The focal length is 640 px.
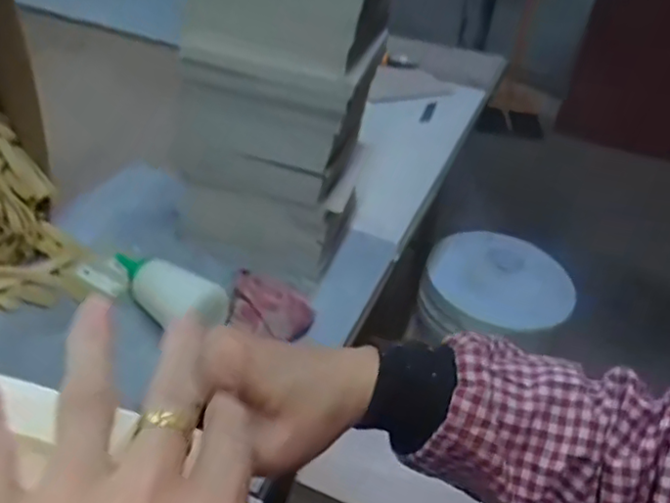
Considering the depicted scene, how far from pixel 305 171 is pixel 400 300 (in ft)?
4.215

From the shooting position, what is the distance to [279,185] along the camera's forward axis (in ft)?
2.230

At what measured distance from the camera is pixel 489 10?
1927 mm

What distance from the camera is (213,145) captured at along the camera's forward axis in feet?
2.182

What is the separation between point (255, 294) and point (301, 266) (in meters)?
0.109

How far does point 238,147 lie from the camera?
663mm

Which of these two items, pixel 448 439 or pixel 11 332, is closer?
pixel 448 439

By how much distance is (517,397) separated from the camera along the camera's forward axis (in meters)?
0.368

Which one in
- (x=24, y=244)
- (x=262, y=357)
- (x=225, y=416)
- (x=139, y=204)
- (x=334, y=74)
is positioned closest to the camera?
(x=225, y=416)

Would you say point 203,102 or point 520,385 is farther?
point 203,102

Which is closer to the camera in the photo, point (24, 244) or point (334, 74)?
point (334, 74)

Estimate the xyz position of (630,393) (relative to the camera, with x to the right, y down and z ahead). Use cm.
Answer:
(16.9, 8.1, 36.8)

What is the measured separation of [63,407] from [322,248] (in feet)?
1.725

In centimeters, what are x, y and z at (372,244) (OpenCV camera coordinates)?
(4.8, -1.0, 83.6)

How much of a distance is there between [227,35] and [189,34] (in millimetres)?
39

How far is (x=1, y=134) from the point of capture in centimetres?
69.6

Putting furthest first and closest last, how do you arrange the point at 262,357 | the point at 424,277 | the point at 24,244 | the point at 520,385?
1. the point at 424,277
2. the point at 24,244
3. the point at 520,385
4. the point at 262,357

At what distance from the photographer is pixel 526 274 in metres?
1.366

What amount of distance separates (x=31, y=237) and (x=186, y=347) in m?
0.514

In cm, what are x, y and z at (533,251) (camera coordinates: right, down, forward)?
(41.6, -0.1, 135.0)

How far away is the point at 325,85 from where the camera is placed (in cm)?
60.5

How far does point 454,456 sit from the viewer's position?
0.355 m

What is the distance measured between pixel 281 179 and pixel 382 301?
1245mm
